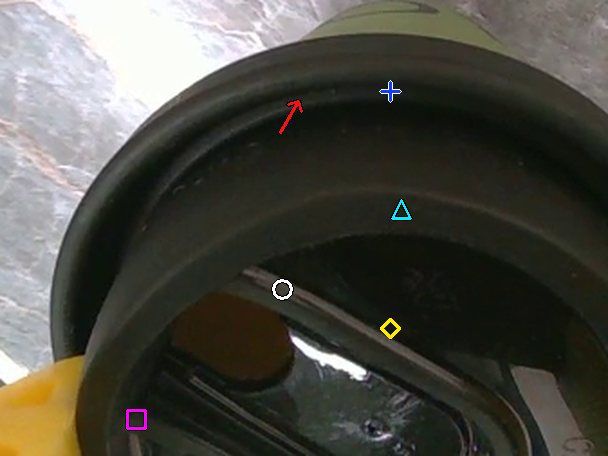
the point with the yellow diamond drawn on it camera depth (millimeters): 84
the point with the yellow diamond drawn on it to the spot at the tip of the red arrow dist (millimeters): 29
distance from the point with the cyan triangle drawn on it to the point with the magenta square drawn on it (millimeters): 41
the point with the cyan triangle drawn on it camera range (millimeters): 70
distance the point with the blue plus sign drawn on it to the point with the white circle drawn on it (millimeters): 25
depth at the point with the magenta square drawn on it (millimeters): 87
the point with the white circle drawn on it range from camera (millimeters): 80
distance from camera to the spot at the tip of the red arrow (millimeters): 82
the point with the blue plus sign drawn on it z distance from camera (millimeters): 79
